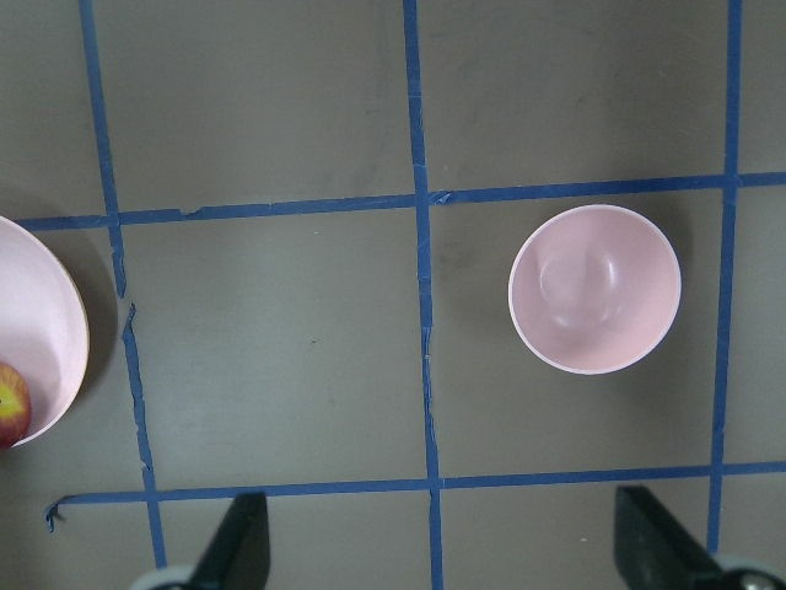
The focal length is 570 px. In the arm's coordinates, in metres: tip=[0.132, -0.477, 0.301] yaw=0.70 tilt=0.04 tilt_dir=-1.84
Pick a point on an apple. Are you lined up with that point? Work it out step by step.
Apple: at (15, 396)
Going straight down, the gripper lands at: (424, 323)
Gap right in the image ≈ -0.335 m
Gap up in the image ≈ -0.053 m
Image right, in the arm's axes = (cos(yaw), sin(yaw)) = (cos(0.70), sin(0.70)) = (0.765, 0.644)
Image up, in the arm's axes = (-sin(yaw), cos(yaw)) = (-0.644, 0.765)
Move = gap right × image right + gap up × image up = -0.335 × (0.765, 0.644) + (-0.053) × (-0.644, 0.765) = (-0.222, -0.256) m
Goal = tip + move = (0.132, -0.477) + (-0.222, -0.256) = (-0.090, -0.733) m
Length of the move = √((-0.222)² + (-0.256)²) = 0.339 m
Lined up (within 0.02 m)? 0.339 ≥ 0.02, so no
